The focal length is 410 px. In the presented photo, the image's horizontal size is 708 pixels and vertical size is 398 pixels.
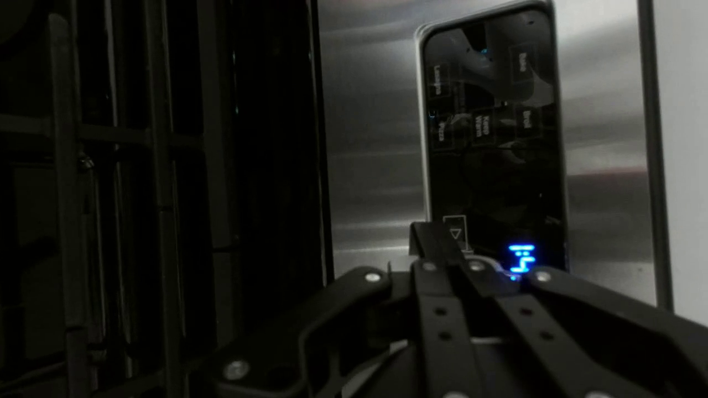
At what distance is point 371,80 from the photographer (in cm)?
23.4

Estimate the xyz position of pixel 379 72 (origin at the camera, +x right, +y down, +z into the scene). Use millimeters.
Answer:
(13, -74, 232)

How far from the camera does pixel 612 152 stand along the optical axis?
0.600 ft

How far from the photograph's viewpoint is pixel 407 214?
227 millimetres

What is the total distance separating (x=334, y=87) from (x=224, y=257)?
0.140 m

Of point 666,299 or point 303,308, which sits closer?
point 303,308

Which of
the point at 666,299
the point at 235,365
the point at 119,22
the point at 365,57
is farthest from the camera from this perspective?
the point at 119,22

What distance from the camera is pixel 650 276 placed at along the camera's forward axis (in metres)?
0.177

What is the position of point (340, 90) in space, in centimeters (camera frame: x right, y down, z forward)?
(-1.0, -6.6, 24.2)

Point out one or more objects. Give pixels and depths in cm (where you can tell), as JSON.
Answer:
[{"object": "down-arrow key", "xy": [457, 233]}, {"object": "oven control panel", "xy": [498, 179], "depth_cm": 20.8}]

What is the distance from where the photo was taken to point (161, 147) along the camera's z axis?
25.1 cm

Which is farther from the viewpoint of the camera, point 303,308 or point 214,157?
point 214,157

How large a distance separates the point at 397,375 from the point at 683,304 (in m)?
0.162

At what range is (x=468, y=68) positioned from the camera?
0.213 meters

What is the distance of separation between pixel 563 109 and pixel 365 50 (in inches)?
4.39

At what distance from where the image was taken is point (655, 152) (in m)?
0.177

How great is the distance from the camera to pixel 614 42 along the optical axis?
0.595 feet

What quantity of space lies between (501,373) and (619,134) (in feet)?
0.476
